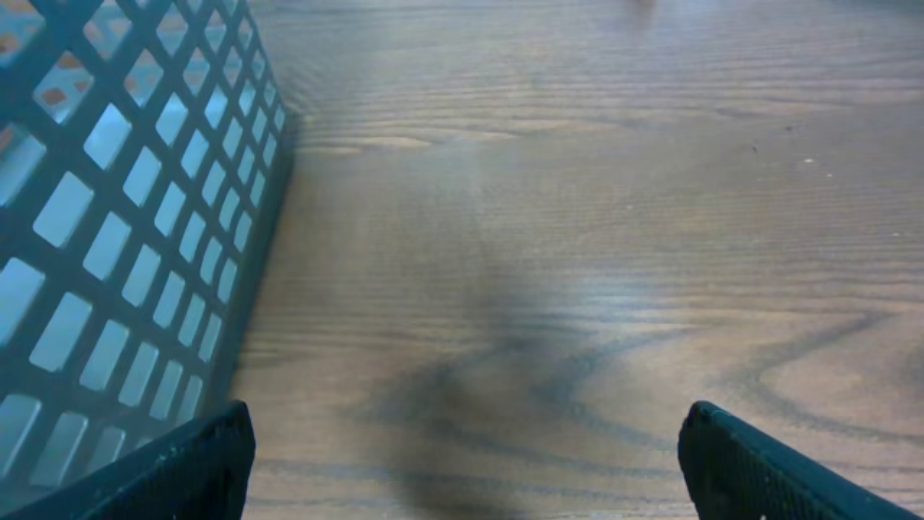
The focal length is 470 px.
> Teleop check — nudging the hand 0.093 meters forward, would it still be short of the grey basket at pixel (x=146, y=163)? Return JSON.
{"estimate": true}
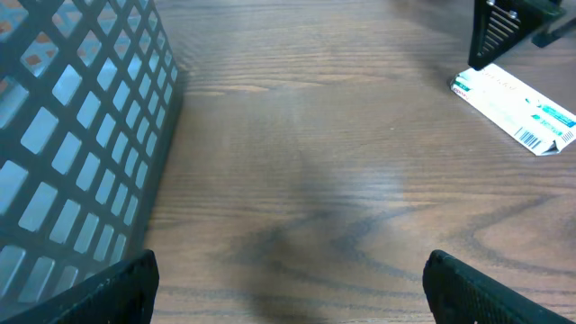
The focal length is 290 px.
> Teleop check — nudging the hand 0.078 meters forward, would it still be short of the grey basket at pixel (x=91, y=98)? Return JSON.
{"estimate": true}
